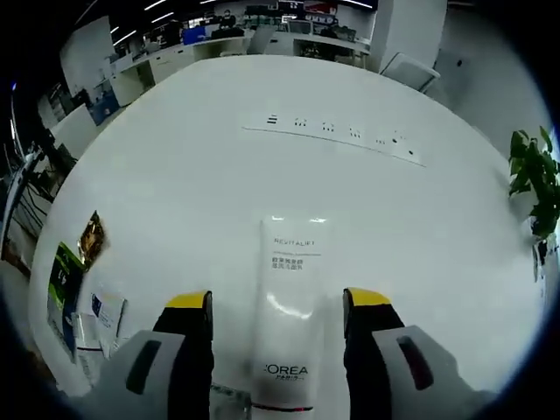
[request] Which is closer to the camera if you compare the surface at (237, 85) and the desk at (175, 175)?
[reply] the desk at (175, 175)
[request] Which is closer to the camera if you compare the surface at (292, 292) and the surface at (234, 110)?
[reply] the surface at (292, 292)
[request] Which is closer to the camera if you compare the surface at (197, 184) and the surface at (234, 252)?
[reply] the surface at (234, 252)
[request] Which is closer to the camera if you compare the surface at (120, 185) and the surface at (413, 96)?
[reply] the surface at (120, 185)
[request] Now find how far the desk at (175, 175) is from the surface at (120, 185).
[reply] approx. 4.1 inches
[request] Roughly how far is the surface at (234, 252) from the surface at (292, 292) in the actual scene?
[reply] approx. 2.3 inches
